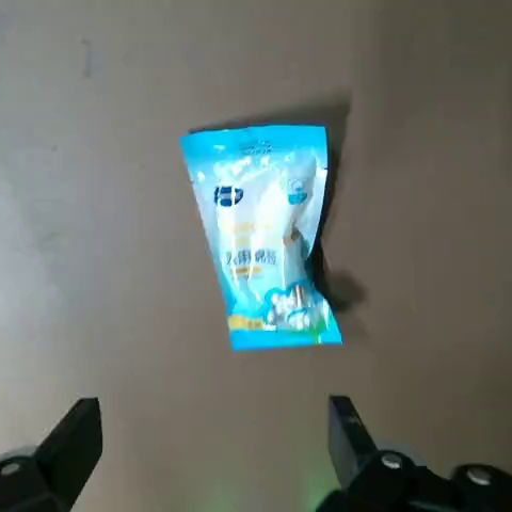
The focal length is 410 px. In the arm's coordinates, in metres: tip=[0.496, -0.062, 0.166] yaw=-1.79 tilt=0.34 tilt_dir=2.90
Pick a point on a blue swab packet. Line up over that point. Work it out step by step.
Blue swab packet: at (266, 241)
Going straight down, the gripper lands at: (230, 239)
Gap right in the picture ~ 0.025 m
Gap up in the picture ~ 0.001 m
Picture right, in the arm's axes = (cos(yaw), sin(yaw)) = (cos(-1.79), sin(-1.79)) = (-0.217, -0.976)
Picture up, in the arm's axes = (-sin(yaw), cos(yaw)) = (0.976, -0.217)
Move = gap right * picture right + gap up * picture up = 0.025 * (-0.217, -0.976) + 0.001 * (0.976, -0.217) = (-0.004, -0.025) m
Goal = tip + move = (0.496, -0.062) + (-0.004, -0.025) = (0.492, -0.087) m
Length of the move = sqrt((-0.004)**2 + (-0.025)**2) = 0.025 m
Lined up before moving (within 0.02 m)? 0.025 >= 0.02, so no
